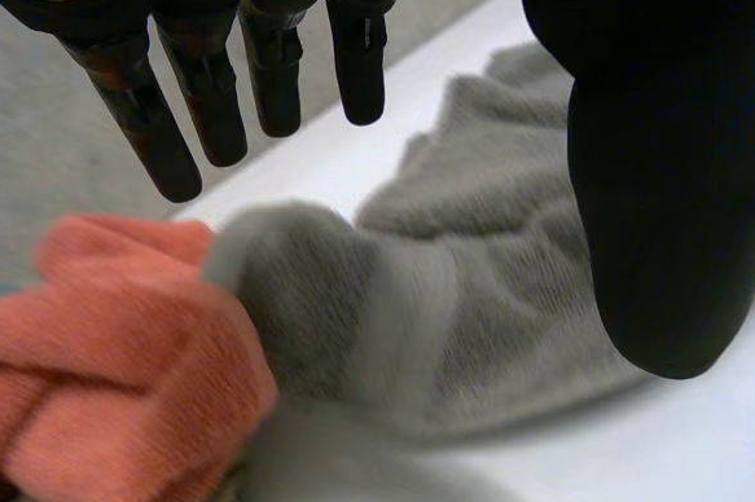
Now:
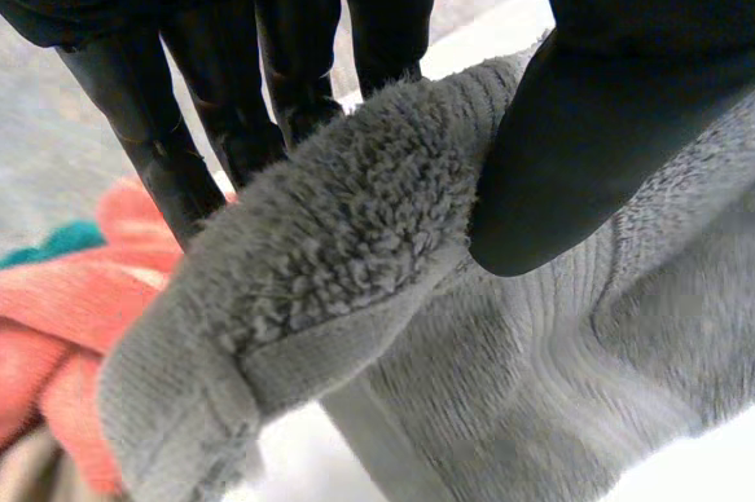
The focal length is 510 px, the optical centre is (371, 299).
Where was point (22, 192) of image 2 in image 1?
out of view
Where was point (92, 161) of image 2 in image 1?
[1, 233]
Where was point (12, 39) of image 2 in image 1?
out of view
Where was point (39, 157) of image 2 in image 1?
out of view
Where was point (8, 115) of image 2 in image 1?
out of view
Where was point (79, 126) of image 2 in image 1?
out of view
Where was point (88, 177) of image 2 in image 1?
out of view
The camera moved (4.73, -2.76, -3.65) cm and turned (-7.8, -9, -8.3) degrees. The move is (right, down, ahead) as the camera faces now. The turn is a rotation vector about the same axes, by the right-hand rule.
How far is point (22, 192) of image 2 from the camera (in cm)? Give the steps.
In image 1: out of view, so can't triangulate
Depth by eye: about 57.6 cm
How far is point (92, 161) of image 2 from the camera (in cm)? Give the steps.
In image 1: (1, 233)
Lens distortion: small
Corrected for the turn = (1, 233) rotated by (7.8, 9, 8.3) degrees = (119, 126)
Disparity in y = 126 - 161 = -35 px
Pixels from centre = 126 - 299 = -173 px
Depth = (focal length * move down - pixels from centre * move ahead) / disparity = (510 * (-2.76) - (-173) * (-3.65)) / (-35) = (-1407.6 - 631.45) / (-35) = -2039.05 / (-35) = 58.3 cm
